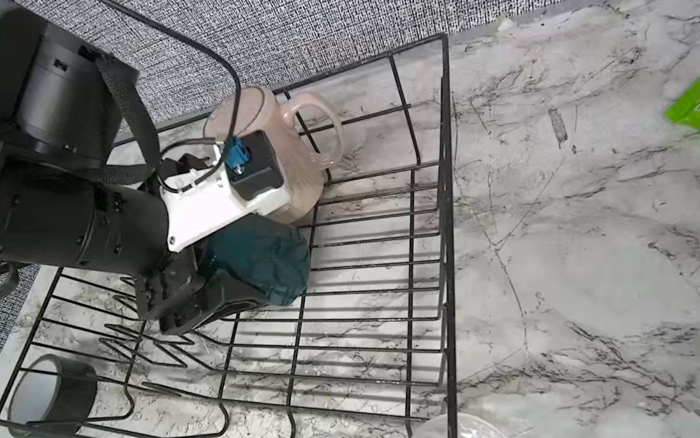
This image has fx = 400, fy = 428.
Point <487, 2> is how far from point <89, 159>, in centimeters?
Roughly 48.9cm
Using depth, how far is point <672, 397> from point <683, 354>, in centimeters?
Roughly 3.0cm
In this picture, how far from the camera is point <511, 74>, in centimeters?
Roughly 46.6cm
